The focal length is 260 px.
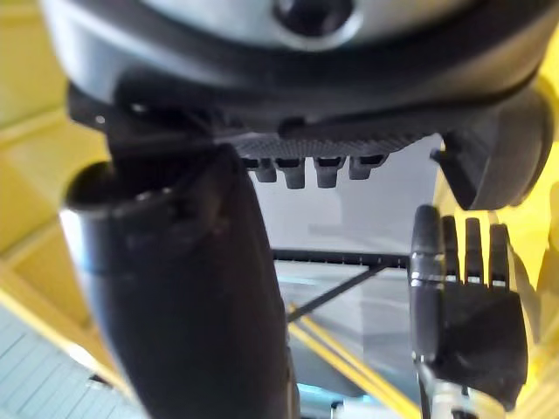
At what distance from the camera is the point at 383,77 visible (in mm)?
50

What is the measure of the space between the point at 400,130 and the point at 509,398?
242mm

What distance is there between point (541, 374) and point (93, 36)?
332 mm

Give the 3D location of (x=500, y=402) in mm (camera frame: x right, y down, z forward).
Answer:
(158, 139, 193)

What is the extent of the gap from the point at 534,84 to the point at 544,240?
0.116 m

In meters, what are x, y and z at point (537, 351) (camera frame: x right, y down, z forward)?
(0.194, 0.106, 0.202)

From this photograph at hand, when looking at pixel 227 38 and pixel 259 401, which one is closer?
pixel 227 38

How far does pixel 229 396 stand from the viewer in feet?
0.203

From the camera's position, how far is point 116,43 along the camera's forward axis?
0.045 m

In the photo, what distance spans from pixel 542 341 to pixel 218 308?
0.859ft

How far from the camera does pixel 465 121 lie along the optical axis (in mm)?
63

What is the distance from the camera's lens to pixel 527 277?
0.217 metres

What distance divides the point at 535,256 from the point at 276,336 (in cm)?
24.3

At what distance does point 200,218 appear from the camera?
5.1 centimetres

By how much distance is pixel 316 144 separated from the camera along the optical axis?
3.09 inches

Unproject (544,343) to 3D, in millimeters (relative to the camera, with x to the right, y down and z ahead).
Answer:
(193, 96, 195)

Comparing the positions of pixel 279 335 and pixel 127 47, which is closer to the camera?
pixel 127 47

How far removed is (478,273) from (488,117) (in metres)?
0.138

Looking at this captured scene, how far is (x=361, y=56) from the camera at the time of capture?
0.156ft

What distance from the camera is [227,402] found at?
0.062 meters
